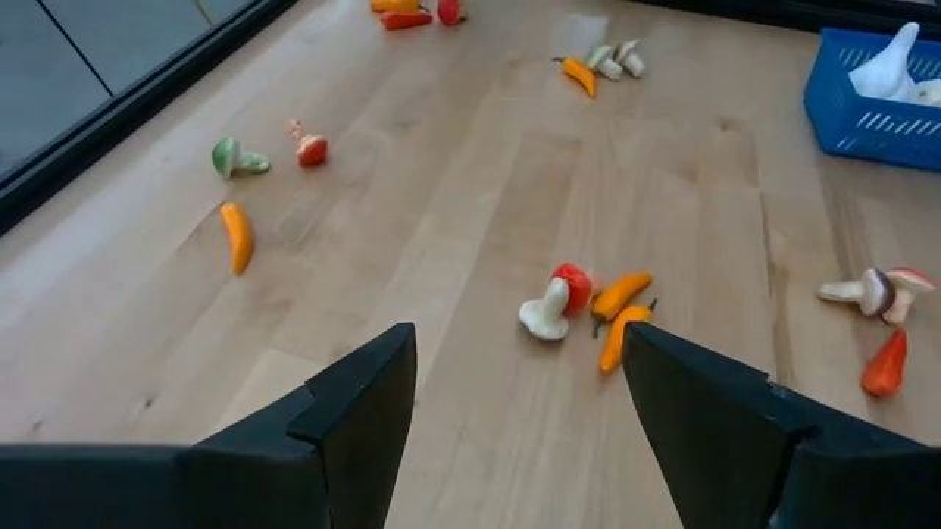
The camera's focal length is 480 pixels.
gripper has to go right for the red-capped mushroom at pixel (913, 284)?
Yes
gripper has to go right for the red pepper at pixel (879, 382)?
Yes
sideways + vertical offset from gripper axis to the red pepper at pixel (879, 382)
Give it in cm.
Right: 21.1 centimetres / down: 9.1 centimetres
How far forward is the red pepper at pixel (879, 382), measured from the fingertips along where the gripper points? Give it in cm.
12.6 centimetres
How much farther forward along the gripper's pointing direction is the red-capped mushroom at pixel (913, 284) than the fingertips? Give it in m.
0.167 metres
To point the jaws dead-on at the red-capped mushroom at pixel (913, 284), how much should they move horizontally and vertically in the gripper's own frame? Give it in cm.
Right: 25.3 centimetres / down: 4.9 centimetres
